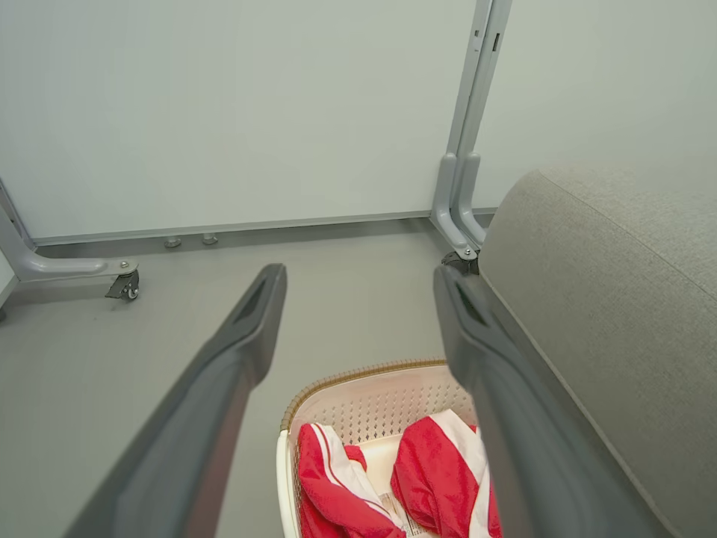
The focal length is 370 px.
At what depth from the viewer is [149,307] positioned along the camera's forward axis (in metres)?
0.747

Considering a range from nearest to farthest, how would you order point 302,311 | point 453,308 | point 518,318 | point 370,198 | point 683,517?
point 453,308 → point 683,517 → point 518,318 → point 302,311 → point 370,198

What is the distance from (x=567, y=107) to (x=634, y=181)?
486mm

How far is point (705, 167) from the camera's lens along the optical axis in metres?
0.572

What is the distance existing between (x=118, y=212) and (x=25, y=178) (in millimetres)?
178

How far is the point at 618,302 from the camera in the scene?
0.440 metres

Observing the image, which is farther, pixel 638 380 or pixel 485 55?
pixel 485 55

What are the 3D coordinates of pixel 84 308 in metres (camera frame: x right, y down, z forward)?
(-0.570, 0.082, 0.730)

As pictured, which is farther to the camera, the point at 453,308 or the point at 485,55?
the point at 485,55

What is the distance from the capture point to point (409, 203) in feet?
3.169

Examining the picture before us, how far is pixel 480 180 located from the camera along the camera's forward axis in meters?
0.974

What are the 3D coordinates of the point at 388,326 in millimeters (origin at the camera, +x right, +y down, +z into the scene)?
(60, 118, 755)

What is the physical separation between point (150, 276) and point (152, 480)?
886mm

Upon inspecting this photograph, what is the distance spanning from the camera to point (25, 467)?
49.4 cm

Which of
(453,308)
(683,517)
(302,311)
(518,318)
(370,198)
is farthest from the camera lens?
(370,198)

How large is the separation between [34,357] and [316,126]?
70.3 centimetres

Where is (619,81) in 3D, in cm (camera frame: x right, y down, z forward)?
(65.8, -47.2, 89.6)

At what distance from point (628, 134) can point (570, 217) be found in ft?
2.381

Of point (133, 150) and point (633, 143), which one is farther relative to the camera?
point (633, 143)

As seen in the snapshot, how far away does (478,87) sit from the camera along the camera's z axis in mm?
817

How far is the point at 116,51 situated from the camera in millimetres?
603

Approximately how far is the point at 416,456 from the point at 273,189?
2.052ft

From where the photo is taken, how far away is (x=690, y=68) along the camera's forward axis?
0.922 m
